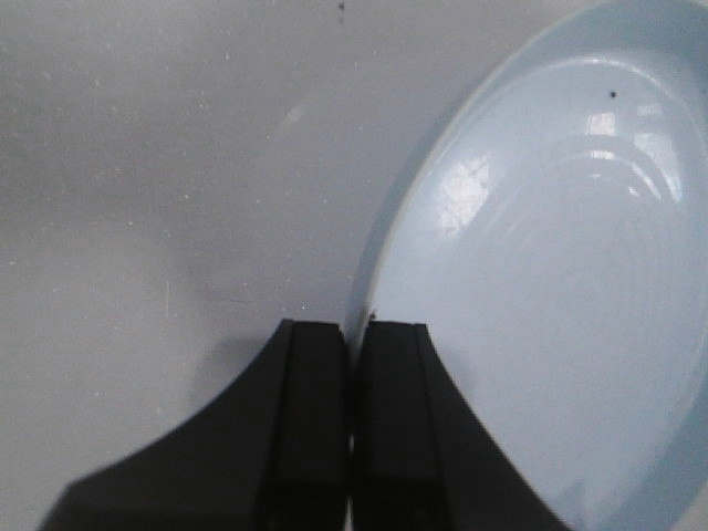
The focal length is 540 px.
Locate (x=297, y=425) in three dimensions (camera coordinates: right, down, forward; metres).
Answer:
(-0.009, 0.028, 0.083)

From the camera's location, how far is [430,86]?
199mm

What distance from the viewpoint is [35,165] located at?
0.16m

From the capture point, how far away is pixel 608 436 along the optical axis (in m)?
0.19

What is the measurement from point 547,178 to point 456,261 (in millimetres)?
36

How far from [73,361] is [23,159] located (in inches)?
2.57

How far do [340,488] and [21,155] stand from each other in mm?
144

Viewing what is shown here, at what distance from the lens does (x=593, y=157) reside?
161 millimetres

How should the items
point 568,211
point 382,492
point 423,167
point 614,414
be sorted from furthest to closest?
point 614,414 → point 568,211 → point 423,167 → point 382,492

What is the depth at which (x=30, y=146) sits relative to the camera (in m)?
0.16

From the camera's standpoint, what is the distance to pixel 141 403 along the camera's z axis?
0.616ft

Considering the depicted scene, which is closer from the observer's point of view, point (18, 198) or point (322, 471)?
point (322, 471)

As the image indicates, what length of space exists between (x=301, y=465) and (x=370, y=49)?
0.497 feet

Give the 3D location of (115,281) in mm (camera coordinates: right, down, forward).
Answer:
(-78, 13, 177)

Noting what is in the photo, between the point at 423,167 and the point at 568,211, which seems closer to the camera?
the point at 423,167

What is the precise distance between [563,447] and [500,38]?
148mm

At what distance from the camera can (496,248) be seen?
0.15 m

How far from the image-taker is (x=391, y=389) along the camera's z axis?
0.09m

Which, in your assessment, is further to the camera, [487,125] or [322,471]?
[487,125]

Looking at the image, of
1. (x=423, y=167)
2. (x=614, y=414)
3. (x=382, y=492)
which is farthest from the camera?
(x=614, y=414)

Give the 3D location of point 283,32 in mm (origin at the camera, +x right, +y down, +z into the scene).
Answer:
(-24, -69, 181)

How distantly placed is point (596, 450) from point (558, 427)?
0.02 metres

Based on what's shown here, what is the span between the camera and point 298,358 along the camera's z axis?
101 millimetres
